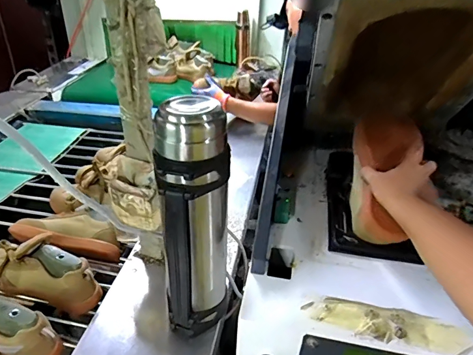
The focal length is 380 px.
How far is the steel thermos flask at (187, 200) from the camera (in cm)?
61.8
